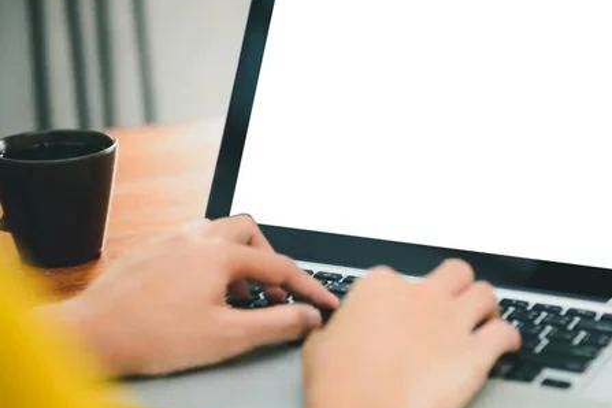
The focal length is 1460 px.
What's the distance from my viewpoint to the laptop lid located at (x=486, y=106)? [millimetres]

994 mm

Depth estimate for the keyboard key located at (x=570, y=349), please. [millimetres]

845 mm

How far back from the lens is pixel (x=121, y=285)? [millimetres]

867 mm

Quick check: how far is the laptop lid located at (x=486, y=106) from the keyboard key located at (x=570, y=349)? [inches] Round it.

8 in

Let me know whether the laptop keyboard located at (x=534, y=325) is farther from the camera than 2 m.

no

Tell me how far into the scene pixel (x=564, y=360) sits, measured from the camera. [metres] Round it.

0.83 m

